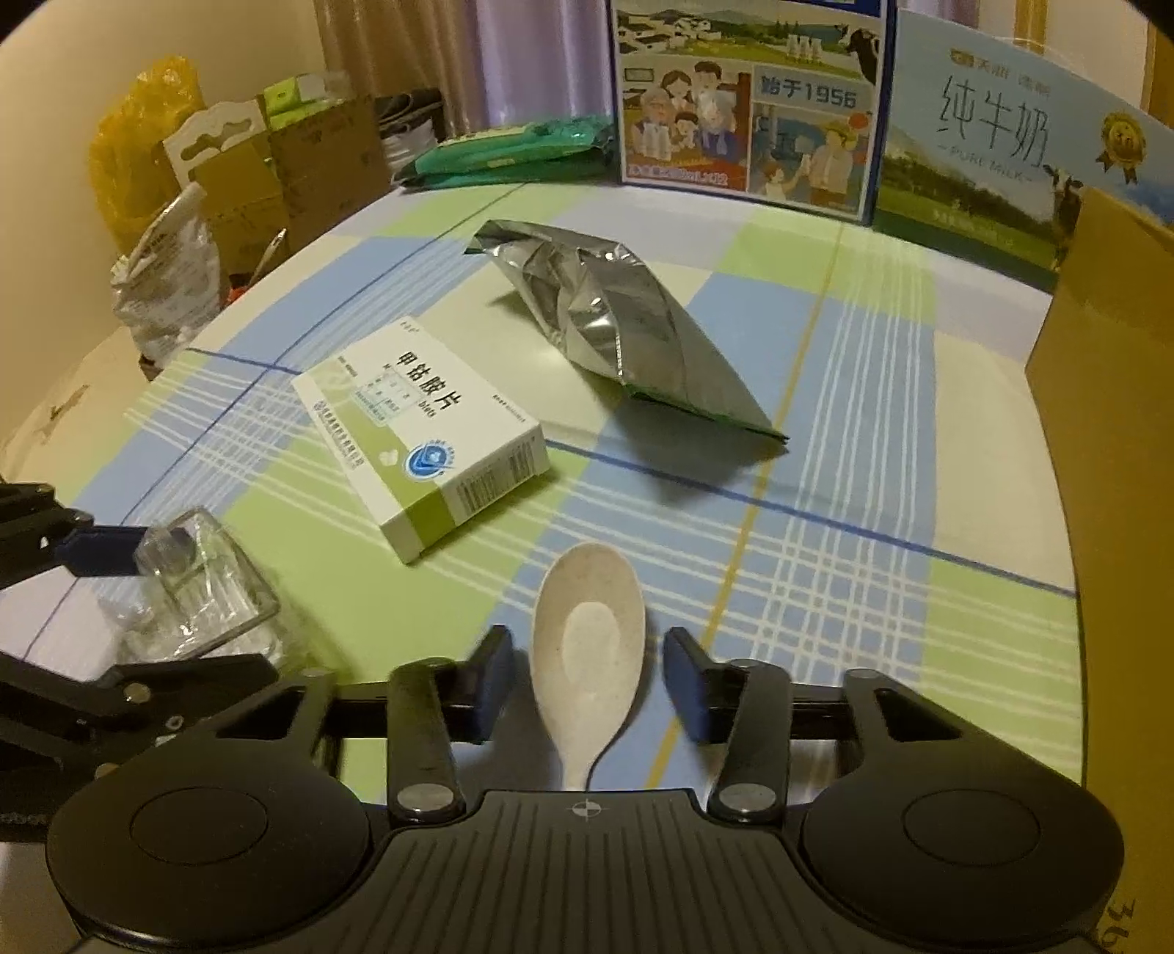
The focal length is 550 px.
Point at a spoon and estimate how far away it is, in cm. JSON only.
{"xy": [588, 610], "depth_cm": 15.5}
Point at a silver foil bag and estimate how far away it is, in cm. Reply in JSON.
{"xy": [577, 286], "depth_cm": 22.7}
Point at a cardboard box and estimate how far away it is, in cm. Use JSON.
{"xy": [430, 445], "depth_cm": 20.1}
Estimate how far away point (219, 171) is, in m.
0.771
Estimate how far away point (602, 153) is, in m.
0.424
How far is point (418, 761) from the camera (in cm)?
6.3
